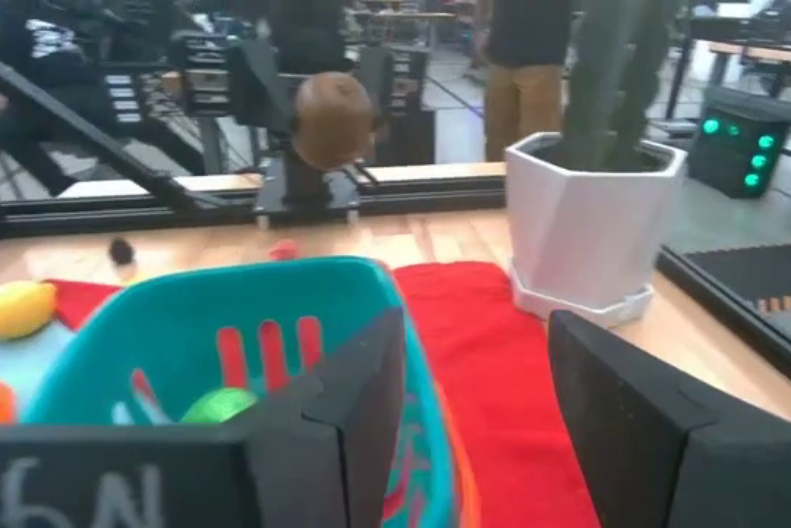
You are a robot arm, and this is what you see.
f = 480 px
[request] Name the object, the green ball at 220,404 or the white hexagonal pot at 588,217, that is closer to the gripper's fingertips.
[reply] the green ball
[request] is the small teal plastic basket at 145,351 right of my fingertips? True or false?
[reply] false
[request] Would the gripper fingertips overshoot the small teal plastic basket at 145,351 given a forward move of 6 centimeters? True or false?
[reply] false
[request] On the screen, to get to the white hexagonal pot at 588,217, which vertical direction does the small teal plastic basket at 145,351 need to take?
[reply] up
